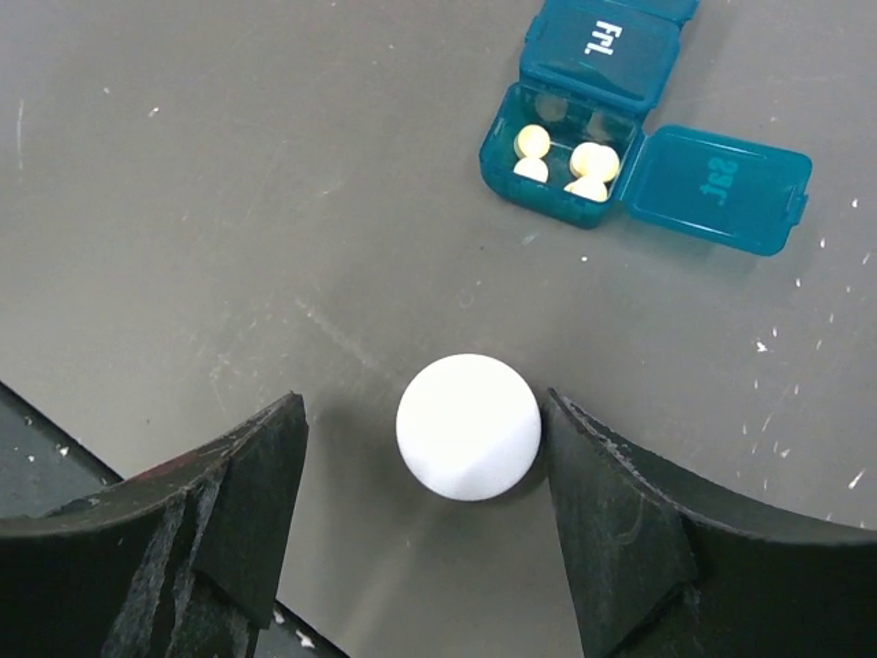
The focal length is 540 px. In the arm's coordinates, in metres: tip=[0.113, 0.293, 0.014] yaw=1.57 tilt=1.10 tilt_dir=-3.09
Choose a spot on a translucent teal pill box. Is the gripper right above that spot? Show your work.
Translucent teal pill box: pixel (598, 58)
Spot straight below the gripper: (424, 406)
Gap right in the image ≈ 0.050 m
Gap up in the image ≈ 0.092 m
Image right, in the arm's axes = (cos(yaw), sin(yaw)) = (cos(1.57), sin(1.57)) = (0.001, 1.000)
Image up, in the arm's axes = (-sin(yaw), cos(yaw)) = (-1.000, 0.001)
Move = gap right × image right + gap up × image up = 0.050 × (0.001, 1.000) + 0.092 × (-1.000, 0.001) = (-0.092, 0.050) m
New position = tip + move = (0.113, 0.293) + (-0.092, 0.050) = (0.021, 0.343) m
Length of the move = √((-0.092)² + 0.050²) = 0.105 m
Lined up (within 0.02 m)? 0.105 ≥ 0.02, so no
